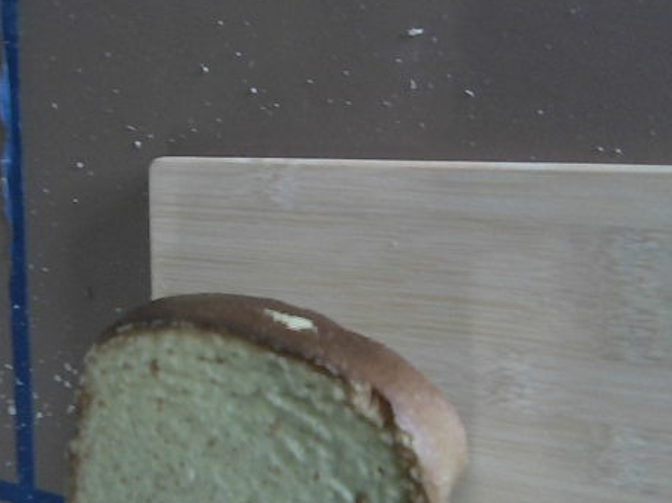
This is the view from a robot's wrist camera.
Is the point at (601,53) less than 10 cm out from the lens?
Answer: no
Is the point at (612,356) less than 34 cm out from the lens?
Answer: yes
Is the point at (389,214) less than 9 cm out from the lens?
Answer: no
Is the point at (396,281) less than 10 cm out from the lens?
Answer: no
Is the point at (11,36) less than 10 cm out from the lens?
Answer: no
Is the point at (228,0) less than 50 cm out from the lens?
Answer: yes
